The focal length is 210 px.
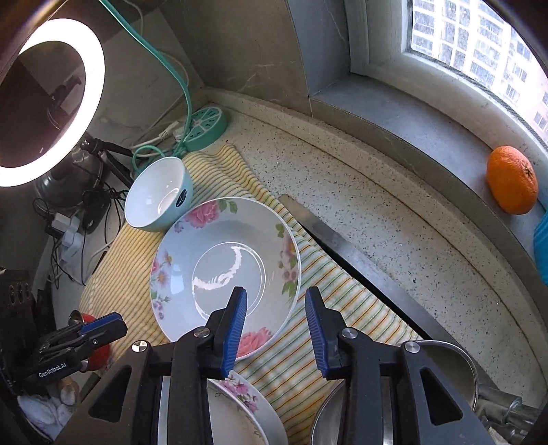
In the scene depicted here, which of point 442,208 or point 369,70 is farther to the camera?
point 369,70

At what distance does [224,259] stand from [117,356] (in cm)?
26.3

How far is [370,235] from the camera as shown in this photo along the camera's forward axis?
0.245m

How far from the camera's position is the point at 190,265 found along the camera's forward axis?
245mm

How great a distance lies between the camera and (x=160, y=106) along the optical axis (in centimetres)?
38.7

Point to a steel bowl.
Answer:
[455,369]

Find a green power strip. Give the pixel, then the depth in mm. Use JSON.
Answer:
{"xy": [202, 126], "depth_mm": 369}

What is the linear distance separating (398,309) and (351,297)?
0.069 m

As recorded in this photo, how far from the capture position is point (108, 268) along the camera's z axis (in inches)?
11.78

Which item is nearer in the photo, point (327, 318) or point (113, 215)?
point (327, 318)

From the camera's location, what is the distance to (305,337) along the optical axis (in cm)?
19.2

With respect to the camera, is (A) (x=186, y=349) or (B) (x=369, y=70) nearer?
(A) (x=186, y=349)

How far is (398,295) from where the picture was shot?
20.9cm

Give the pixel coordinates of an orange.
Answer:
(512,180)

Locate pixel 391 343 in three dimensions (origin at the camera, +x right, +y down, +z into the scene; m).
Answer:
(0.115, 0.104, 0.168)

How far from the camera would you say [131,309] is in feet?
0.842

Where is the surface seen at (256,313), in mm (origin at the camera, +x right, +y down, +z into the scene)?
(-19, 76, 205)

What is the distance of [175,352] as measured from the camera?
2.49 inches

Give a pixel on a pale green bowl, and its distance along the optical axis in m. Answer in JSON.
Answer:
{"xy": [157, 194], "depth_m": 0.273}

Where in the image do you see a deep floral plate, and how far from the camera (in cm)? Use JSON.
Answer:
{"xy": [223, 264], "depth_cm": 24.1}

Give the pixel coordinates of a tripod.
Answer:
(51, 102)

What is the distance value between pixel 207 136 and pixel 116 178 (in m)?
0.328

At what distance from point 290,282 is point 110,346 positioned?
0.333 meters
